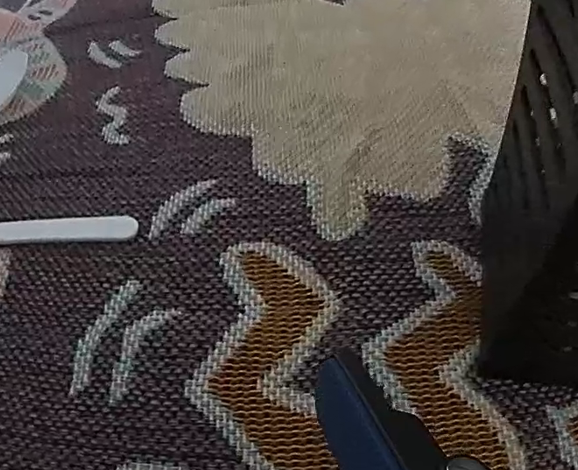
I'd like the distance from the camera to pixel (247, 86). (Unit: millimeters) 259
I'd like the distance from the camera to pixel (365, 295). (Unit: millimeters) 183
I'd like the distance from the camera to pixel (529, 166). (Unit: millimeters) 142
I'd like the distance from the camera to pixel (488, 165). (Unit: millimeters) 218
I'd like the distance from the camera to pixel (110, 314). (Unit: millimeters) 180
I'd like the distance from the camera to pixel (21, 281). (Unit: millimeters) 190
